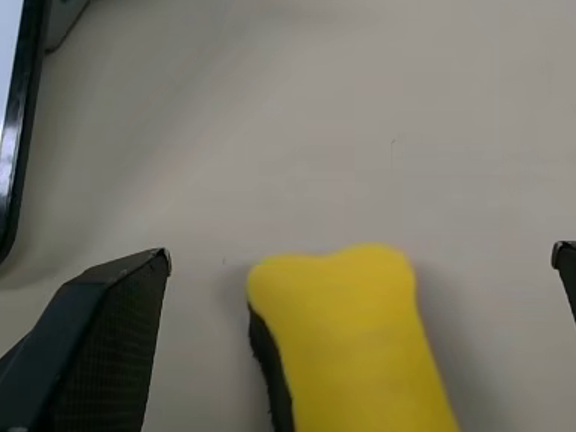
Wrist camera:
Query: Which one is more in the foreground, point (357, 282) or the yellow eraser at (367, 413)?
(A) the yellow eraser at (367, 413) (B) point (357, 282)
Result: A
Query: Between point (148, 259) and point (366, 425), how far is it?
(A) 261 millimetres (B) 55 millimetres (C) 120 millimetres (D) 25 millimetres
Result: B
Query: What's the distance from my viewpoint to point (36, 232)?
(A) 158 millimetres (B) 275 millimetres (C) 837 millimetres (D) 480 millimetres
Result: A
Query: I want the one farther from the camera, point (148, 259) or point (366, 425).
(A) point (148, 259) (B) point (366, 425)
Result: B
